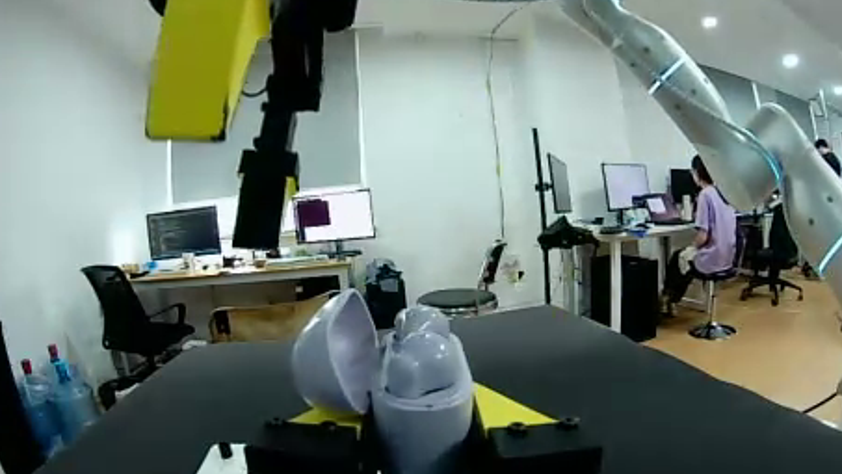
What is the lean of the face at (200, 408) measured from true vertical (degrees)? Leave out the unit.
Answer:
90
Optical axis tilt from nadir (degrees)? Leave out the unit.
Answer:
88
